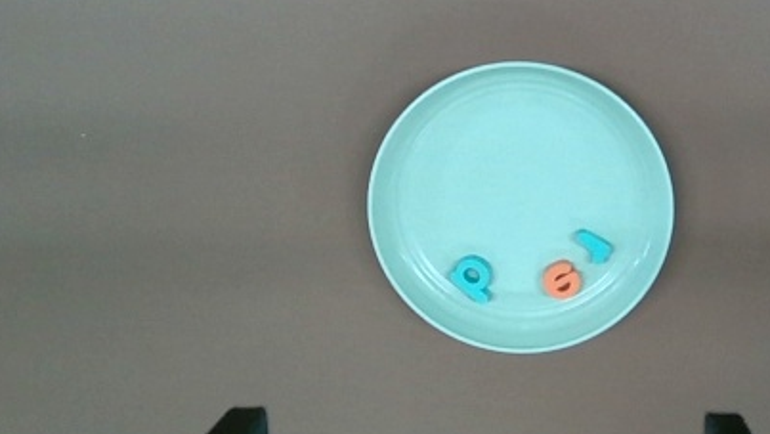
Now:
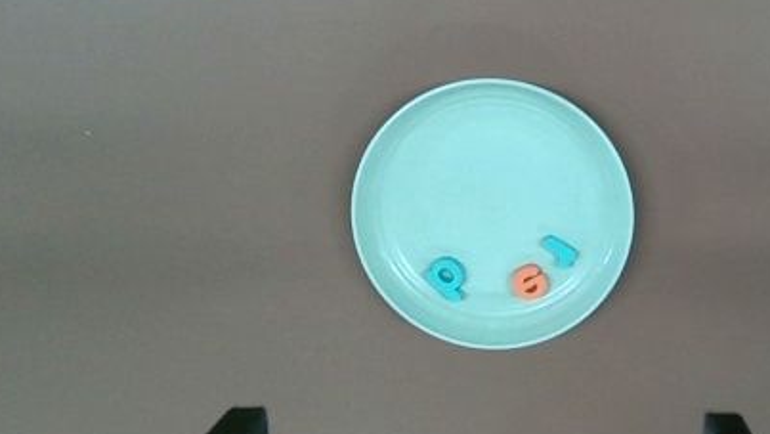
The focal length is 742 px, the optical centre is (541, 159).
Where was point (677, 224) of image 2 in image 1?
[719, 213]
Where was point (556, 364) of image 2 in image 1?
[592, 366]
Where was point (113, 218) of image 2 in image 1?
[114, 225]
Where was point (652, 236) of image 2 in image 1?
[692, 226]
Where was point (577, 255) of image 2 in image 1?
[613, 249]
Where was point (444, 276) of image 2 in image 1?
[469, 276]
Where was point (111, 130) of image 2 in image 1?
[108, 131]
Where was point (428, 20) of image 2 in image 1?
[444, 0]
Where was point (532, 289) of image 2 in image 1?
[564, 287]
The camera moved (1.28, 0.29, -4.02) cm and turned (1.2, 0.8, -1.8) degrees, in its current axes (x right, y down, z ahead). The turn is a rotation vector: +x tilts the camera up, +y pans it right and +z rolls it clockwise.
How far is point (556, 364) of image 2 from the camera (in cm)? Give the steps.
In image 1: (592, 366)
Lens distortion: small
Without the rotation = (592, 366) rotated by (-1.2, -0.8, 1.8) degrees = (575, 384)
Shift in y = 384 - 364 = 20 px
Pixels from centre = 384 - 159 = 225 px
Depth = (focal length * move down - pixels from centre * move ahead) / shift = (742 * 0.29 - 225 * (-4.02)) / 20 = (215.18 - (-904.5)) / 20 = 1119.68 / 20 = 56.0 cm
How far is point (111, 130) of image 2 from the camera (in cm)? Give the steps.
In image 1: (108, 131)
Lens distortion: small
Without the rotation = (108, 131) rotated by (-1.2, -0.8, 1.8) degrees = (95, 133)
Shift in x = 95 - 111 = -16 px
Pixels from centre = 95 - 541 = -446 px
Depth = (focal length * move right - pixels from centre * move ahead) / shift = (742 * 1.28 - (-446) * (-4.02)) / (-16) = (949.76 - 1792.92) / (-16) = -843.16 / (-16) = 52.7 cm
